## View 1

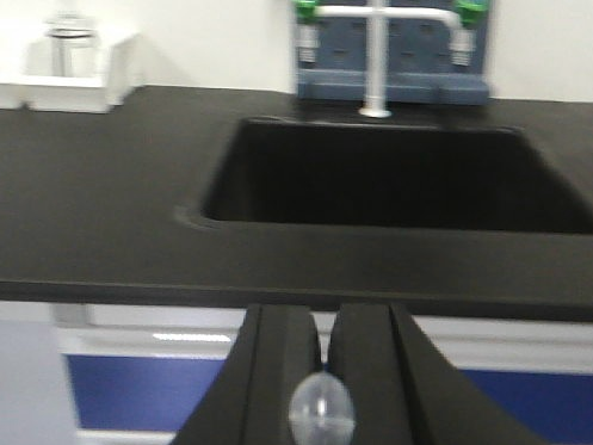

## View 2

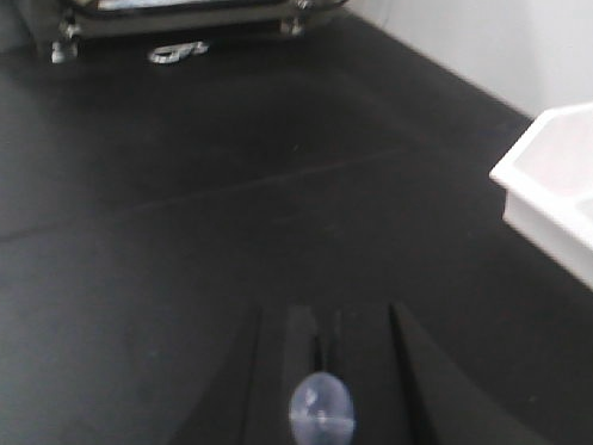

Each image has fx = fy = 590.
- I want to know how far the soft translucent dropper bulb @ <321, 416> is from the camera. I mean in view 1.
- ~0.090 m
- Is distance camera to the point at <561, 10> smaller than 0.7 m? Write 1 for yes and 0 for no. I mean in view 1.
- 0
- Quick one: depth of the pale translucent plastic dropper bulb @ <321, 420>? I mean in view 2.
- ~0.084 m
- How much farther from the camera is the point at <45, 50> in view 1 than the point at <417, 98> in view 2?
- 0.295 m
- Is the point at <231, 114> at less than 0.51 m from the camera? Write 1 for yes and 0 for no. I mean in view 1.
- 0
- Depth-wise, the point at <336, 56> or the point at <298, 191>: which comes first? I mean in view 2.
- the point at <298, 191>
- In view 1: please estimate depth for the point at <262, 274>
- ~0.610 m
